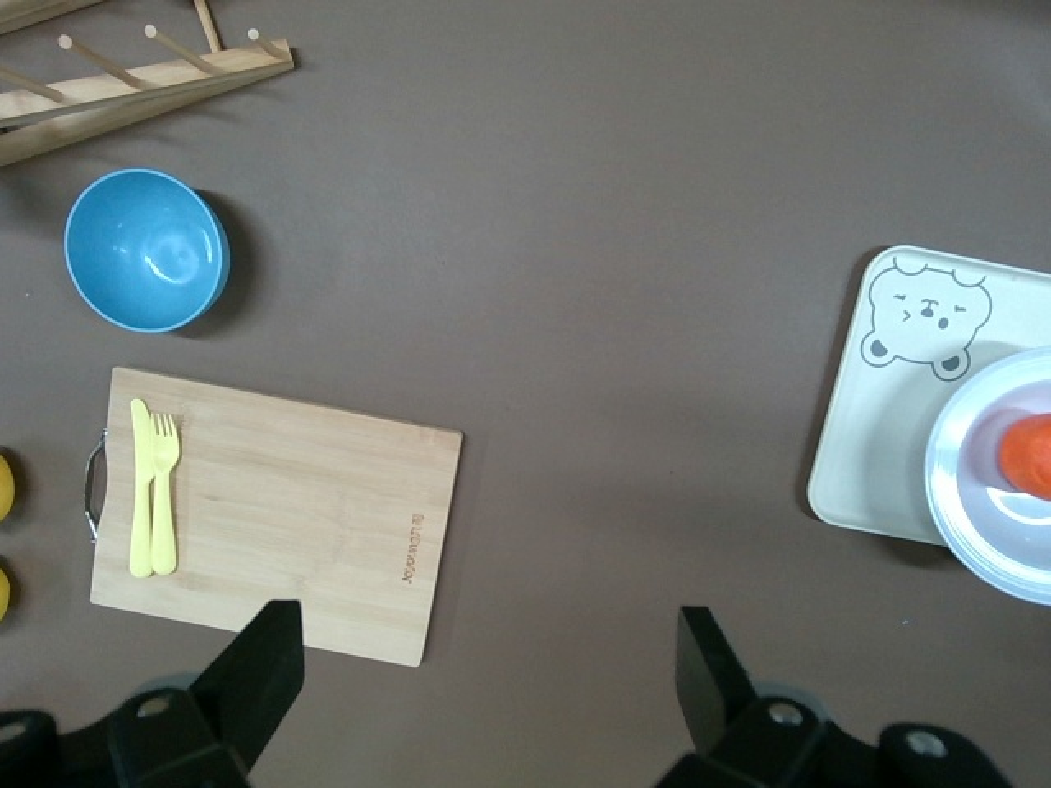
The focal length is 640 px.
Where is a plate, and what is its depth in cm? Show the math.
Pixel: (994, 526)
Edges: (987, 366), (987, 581)
Apparent size = 581 - 366 = 215 px
True size ~ 19.5 cm
Depth = focal length * true size / apparent size = 640 * 19.5 / 215 = 58.0 cm
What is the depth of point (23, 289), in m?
0.586
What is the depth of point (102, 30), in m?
0.557
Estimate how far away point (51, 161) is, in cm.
57.1
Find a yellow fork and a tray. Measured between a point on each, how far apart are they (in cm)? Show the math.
Yellow fork: pixel (166, 435), depth ~ 58.6 cm
Tray: pixel (940, 316), depth ~ 58.1 cm
Difference in the image plane ~ 72.2 cm
Depth difference = 58.6 - 58.1 = 0.5 cm
Straight-line distance = sqrt(difference in the image plane**2 + depth difference**2) = sqrt(72.2**2 + 0.5**2) = 72.2 cm
